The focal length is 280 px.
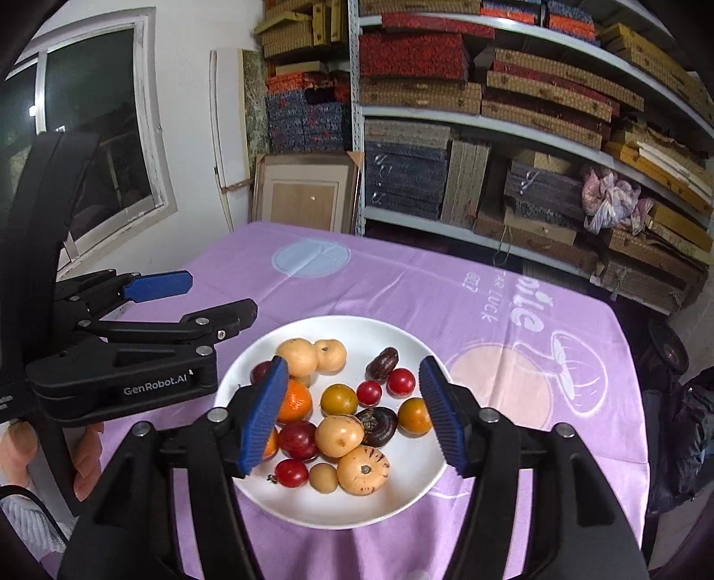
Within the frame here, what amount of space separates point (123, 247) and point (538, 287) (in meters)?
1.521

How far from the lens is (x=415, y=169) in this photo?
113.2 cm

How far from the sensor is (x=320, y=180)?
4.128ft

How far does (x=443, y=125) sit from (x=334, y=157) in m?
0.527

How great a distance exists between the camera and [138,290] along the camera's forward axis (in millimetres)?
151

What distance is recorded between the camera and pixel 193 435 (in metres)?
0.067

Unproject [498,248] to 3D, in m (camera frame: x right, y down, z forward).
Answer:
(0.647, -0.204, 1.089)

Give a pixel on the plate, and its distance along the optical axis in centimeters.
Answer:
[402, 495], 18.9 centimeters

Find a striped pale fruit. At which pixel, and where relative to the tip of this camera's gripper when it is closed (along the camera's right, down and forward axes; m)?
(364, 470), offset (0.009, 0.115, 0.073)

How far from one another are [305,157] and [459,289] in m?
1.131

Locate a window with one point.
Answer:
[103,134]

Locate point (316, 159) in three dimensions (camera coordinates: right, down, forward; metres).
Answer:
(-0.180, -0.665, 1.233)

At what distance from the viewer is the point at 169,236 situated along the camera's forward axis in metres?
1.145

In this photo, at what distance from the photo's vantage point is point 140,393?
79 mm

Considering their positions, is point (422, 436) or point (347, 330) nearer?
point (422, 436)

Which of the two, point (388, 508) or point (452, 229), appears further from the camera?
point (452, 229)

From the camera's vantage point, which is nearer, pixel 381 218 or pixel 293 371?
pixel 293 371

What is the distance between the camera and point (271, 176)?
136.9 cm

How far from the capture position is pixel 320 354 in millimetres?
310

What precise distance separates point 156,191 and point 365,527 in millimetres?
1530
